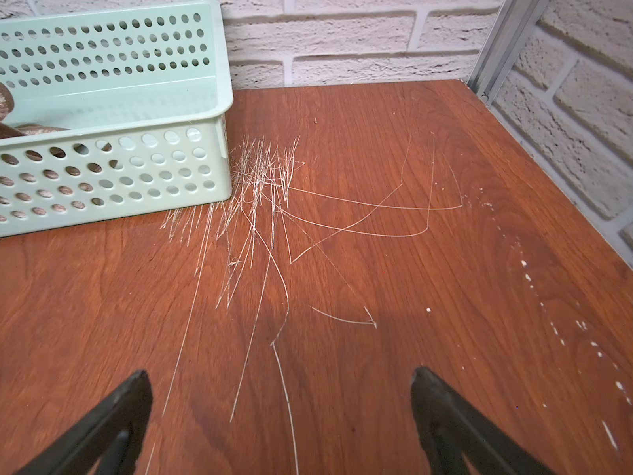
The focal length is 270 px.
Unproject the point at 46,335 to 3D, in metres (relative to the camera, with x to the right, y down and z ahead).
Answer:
(-0.181, 0.061, 0.159)

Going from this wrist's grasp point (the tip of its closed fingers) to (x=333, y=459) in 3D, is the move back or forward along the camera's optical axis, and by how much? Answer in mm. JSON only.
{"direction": "forward", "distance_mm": 42}

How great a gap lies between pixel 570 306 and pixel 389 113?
0.240 m

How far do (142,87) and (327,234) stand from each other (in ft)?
1.081

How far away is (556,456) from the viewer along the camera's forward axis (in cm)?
14.8

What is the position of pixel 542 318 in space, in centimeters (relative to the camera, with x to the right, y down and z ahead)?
(14.5, 4.9, 19.1)

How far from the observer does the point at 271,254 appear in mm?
205

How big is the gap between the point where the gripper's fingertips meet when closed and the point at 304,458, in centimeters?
6.9

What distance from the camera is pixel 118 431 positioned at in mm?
72

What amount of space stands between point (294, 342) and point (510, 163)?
10.53 inches

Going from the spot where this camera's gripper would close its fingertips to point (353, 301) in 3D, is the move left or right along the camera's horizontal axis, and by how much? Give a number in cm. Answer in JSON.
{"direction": "right", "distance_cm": 3.4}

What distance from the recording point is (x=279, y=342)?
0.550ft

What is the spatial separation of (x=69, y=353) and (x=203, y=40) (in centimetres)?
35.3

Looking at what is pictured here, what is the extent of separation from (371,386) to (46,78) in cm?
48.7

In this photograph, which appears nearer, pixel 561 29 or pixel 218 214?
pixel 218 214

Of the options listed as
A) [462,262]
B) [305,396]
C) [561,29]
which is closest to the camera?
[305,396]

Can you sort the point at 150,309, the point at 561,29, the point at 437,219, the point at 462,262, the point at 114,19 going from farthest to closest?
the point at 561,29 → the point at 114,19 → the point at 437,219 → the point at 462,262 → the point at 150,309

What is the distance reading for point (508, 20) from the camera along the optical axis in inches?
14.34

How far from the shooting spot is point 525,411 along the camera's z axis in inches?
6.24

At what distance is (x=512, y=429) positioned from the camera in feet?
0.503

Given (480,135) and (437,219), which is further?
(480,135)

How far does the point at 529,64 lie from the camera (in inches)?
14.09

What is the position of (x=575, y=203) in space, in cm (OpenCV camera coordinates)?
(27.4, -3.4, 31.9)

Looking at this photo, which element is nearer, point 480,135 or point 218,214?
point 218,214

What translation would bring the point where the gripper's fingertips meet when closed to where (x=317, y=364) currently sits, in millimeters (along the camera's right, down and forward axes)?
(10, 22, 67)

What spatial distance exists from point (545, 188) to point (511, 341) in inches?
6.23

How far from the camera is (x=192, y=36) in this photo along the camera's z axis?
0.321 meters
